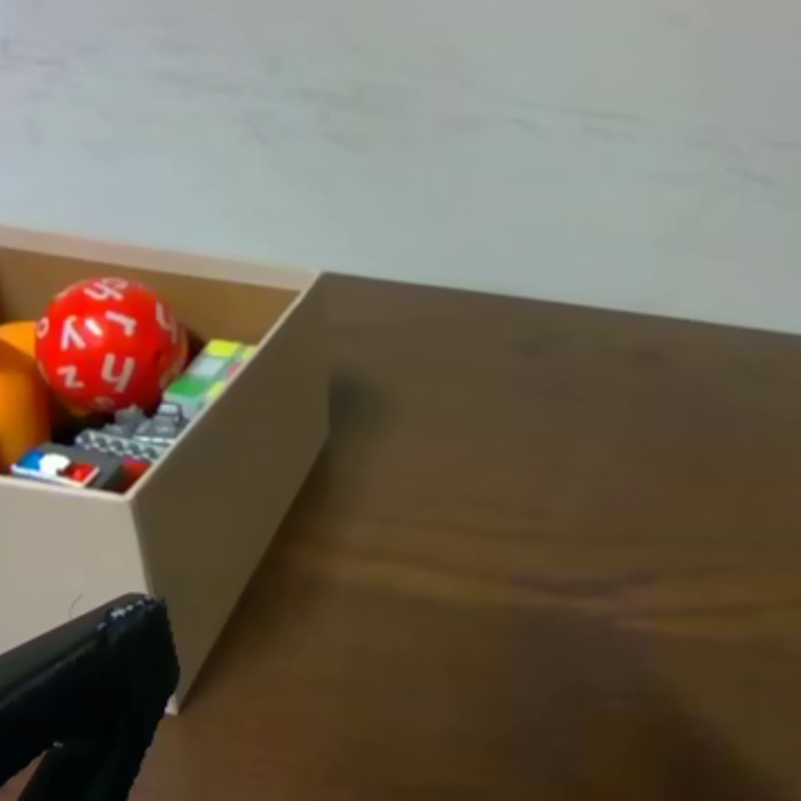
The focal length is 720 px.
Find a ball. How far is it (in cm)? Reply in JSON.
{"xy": [107, 330], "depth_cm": 31.3}
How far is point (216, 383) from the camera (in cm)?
34.5
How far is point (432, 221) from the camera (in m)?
0.59
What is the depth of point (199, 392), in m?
0.34
